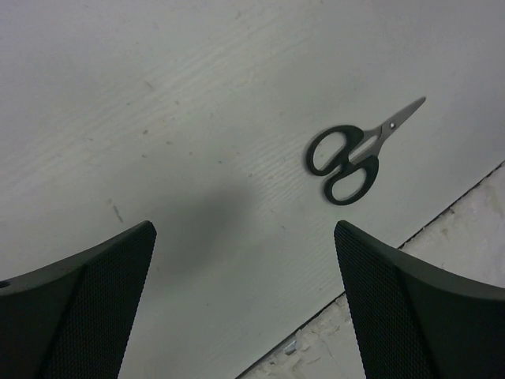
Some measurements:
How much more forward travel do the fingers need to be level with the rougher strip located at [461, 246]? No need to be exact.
6 cm
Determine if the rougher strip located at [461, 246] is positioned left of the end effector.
No
